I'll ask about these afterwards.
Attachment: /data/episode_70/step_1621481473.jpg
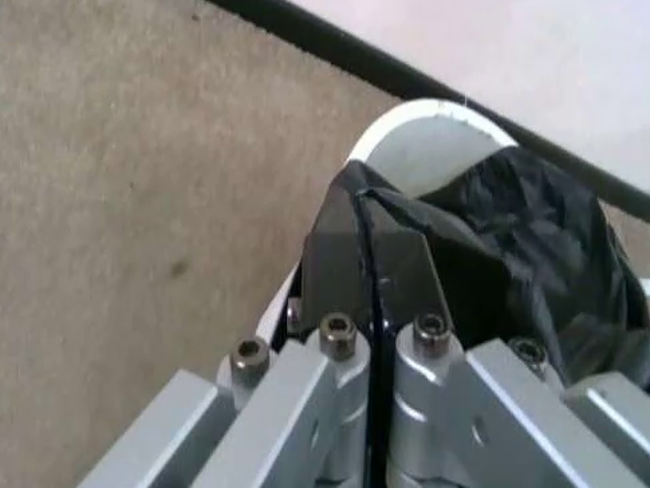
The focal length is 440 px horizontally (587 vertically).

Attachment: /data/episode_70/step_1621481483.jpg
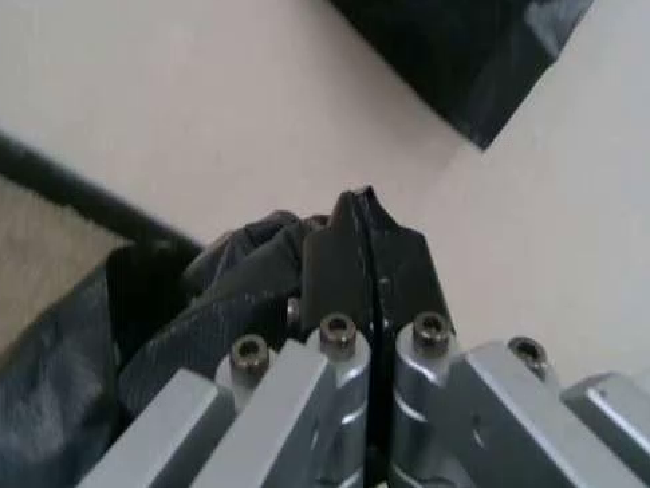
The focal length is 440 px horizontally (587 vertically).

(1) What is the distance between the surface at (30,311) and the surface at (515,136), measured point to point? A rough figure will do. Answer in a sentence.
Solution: The Euclidean distance from the surface at (30,311) to the surface at (515,136) measures 649 mm.
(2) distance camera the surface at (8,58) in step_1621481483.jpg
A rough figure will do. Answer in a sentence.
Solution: The estimated depth of the surface at (8,58) in step_1621481483.jpg from the camera is 504 mm.
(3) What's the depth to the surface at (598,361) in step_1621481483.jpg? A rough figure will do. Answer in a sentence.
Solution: The surface at (598,361) in step_1621481483.jpg appears at a camera distance of 886 mm.
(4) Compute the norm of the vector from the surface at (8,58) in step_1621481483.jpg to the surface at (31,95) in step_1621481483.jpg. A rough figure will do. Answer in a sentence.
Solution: The distance of the surface at (8,58) in step_1621481483.jpg from the surface at (31,95) in step_1621481483.jpg is about 40 mm.
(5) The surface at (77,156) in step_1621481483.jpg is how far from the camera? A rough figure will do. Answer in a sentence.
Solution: The range from the camera to the surface at (77,156) in step_1621481483.jpg is 580 mm.
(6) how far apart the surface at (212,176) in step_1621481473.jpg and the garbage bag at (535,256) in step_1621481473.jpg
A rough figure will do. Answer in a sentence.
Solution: The 3D distance between the surface at (212,176) in step_1621481473.jpg and the garbage bag at (535,256) in step_1621481473.jpg comes to 367 mm.
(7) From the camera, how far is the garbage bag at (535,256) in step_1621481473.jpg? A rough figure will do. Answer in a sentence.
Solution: The depth of the garbage bag at (535,256) in step_1621481473.jpg is 334 mm.
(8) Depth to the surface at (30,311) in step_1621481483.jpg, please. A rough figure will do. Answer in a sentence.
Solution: The scene depth at the surface at (30,311) in step_1621481483.jpg is 522 mm.
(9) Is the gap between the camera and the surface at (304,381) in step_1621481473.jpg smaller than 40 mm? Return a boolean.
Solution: false
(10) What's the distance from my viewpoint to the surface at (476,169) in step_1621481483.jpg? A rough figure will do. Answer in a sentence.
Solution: From the lens, the surface at (476,169) in step_1621481483.jpg is about 623 mm away.
